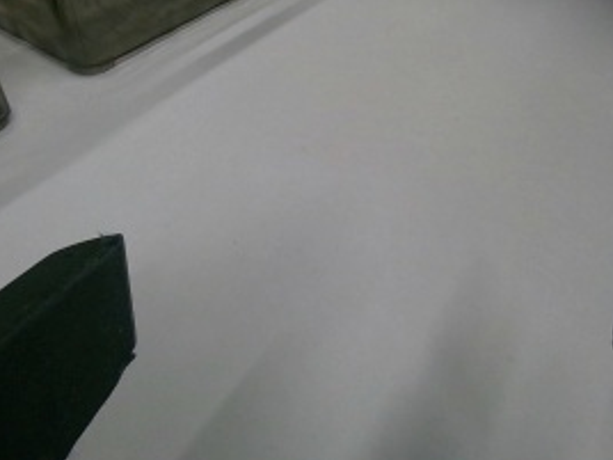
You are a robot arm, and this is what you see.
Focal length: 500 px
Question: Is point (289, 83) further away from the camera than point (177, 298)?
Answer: yes

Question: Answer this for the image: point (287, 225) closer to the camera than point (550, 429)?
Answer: no

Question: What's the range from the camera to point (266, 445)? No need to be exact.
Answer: 123 millimetres

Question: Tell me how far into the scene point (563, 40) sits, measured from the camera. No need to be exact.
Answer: 273 millimetres

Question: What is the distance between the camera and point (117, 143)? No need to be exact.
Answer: 183 millimetres

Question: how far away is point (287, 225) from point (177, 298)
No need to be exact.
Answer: 43 millimetres

